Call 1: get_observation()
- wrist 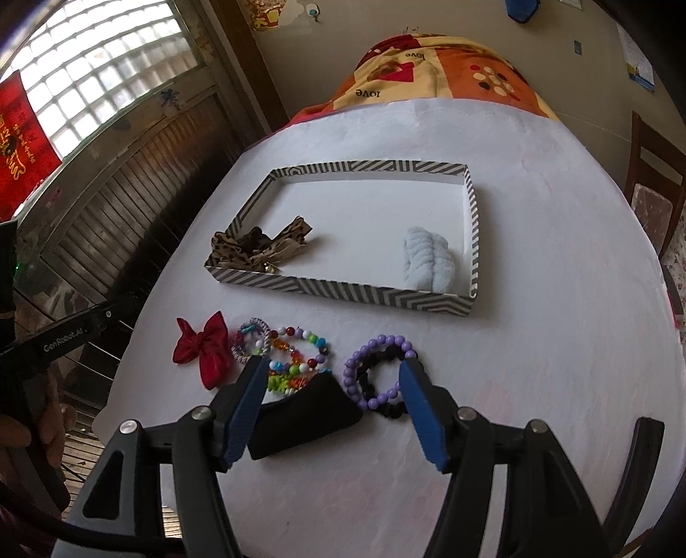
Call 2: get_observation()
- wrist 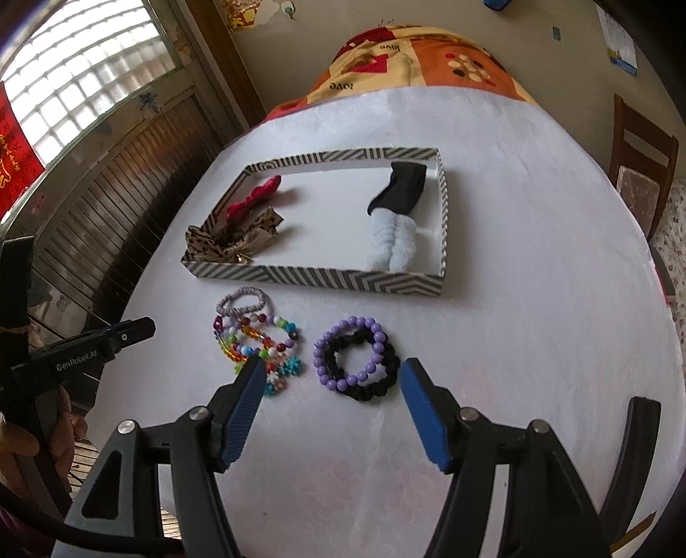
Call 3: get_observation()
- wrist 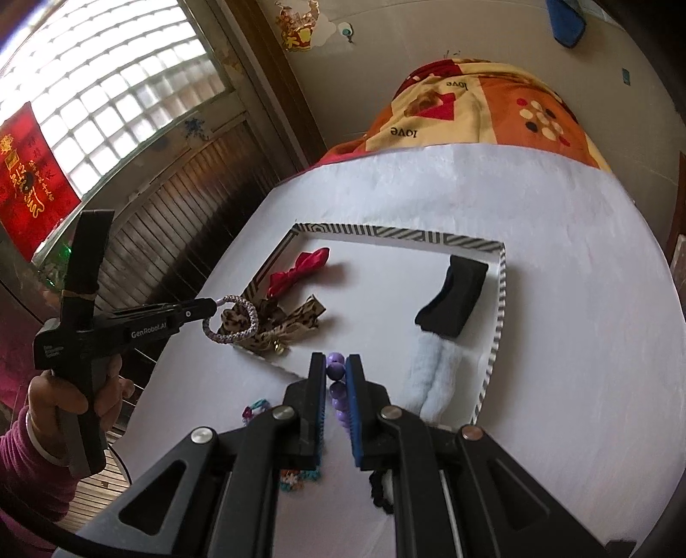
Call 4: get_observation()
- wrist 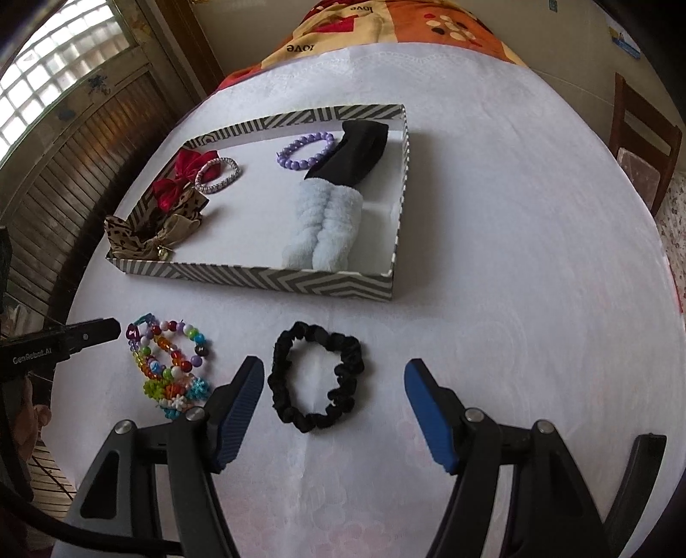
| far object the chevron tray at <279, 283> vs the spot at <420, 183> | spot at <420, 183> |
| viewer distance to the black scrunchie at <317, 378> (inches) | 6 |
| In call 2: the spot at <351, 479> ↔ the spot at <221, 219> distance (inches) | 15 |
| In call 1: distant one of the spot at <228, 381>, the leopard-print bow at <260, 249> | leopard-print bow at <260, 249> |
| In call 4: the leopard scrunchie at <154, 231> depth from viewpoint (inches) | 10 |
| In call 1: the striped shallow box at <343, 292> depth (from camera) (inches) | 10 |
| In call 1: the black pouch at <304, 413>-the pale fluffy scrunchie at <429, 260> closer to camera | black pouch |
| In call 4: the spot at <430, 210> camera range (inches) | 8 |
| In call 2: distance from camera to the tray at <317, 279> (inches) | 10 |
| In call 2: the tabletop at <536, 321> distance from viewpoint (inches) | 8 |
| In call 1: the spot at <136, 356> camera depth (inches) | 13 |
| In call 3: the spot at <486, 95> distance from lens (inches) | 15 |
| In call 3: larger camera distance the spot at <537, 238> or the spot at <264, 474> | spot at <537, 238> |
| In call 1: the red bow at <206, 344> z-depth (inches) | 11 |
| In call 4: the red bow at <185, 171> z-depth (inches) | 12 |
